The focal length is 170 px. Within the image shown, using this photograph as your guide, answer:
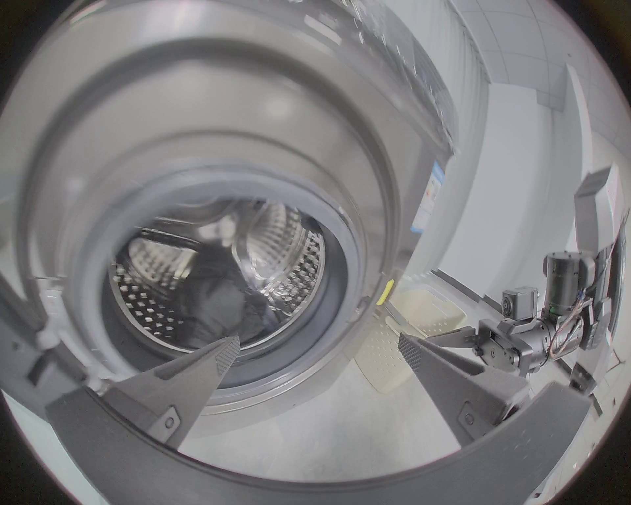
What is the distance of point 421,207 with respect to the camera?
233mm

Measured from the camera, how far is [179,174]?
76mm

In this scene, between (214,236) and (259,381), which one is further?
(214,236)

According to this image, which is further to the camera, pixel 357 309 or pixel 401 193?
pixel 357 309

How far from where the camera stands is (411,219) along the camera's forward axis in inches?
9.13

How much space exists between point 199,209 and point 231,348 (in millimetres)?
341

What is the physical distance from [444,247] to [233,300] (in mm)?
2323

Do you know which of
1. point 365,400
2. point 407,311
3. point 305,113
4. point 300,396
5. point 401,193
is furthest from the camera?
point 407,311

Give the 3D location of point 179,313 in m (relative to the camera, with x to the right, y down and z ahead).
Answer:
(-0.255, 0.116, 0.260)

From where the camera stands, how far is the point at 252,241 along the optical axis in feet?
1.375

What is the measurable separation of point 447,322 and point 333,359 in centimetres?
62.9

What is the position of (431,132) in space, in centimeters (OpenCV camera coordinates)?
(14.9, -15.3, 16.1)

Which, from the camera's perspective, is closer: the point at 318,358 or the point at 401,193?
the point at 401,193

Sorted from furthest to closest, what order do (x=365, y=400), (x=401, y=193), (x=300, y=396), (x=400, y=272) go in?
1. (x=365, y=400)
2. (x=300, y=396)
3. (x=400, y=272)
4. (x=401, y=193)

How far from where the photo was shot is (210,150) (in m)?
0.083

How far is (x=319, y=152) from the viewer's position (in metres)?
0.120

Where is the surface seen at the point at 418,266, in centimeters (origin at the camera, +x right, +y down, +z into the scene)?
(109.6, 14.5, 161.6)

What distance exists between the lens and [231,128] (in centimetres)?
8.3

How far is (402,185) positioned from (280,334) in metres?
0.324

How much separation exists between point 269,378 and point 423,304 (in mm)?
782

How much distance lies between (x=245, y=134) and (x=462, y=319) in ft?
2.834

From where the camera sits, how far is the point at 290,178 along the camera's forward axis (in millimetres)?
116

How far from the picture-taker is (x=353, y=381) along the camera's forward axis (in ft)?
1.866
